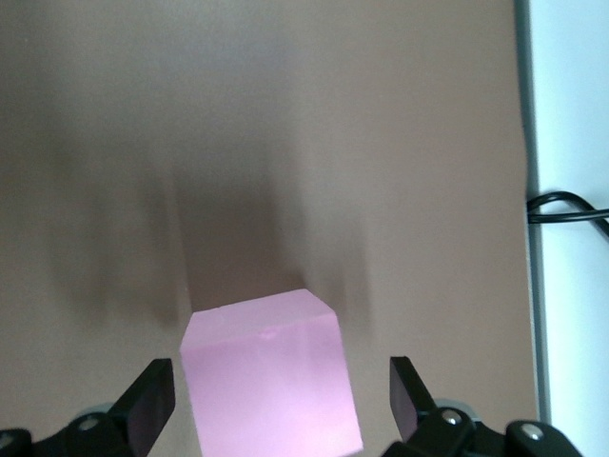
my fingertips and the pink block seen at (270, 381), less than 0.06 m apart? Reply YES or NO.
YES
